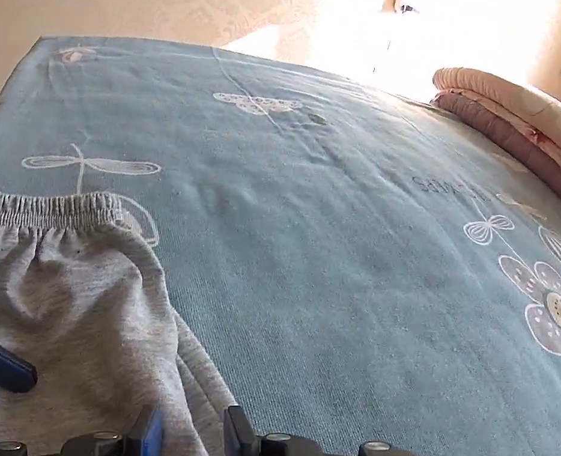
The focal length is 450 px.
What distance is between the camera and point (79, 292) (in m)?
0.198

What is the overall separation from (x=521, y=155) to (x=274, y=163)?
0.777m

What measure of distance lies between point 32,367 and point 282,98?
0.570 meters

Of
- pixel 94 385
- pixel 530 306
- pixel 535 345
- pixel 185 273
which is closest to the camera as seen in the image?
pixel 94 385

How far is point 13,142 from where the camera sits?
14.51 inches

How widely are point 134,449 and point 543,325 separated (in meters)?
0.407

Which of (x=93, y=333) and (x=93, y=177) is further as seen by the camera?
(x=93, y=177)

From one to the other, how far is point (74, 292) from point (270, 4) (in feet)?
4.714

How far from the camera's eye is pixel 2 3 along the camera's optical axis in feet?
3.397

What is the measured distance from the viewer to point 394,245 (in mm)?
387

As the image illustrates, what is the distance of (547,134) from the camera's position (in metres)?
0.880

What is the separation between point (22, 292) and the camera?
19.3 cm

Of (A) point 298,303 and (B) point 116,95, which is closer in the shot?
(A) point 298,303

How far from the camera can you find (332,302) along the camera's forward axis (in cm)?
29.7

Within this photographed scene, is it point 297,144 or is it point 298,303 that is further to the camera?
point 297,144

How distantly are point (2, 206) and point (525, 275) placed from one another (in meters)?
0.482

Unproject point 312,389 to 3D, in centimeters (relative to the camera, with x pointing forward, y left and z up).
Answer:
(22.7, -1.9, -8.4)

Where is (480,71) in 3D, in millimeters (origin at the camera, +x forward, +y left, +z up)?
(1063, -544, 434)

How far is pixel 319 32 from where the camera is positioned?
150.5cm

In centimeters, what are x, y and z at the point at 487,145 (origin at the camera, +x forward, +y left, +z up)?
(94.4, -47.9, 20.6)

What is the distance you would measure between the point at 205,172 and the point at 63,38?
57.2cm

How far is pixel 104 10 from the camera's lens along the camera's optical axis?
1.197 meters

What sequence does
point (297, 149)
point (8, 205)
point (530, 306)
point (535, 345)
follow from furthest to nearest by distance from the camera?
point (297, 149) → point (530, 306) → point (535, 345) → point (8, 205)
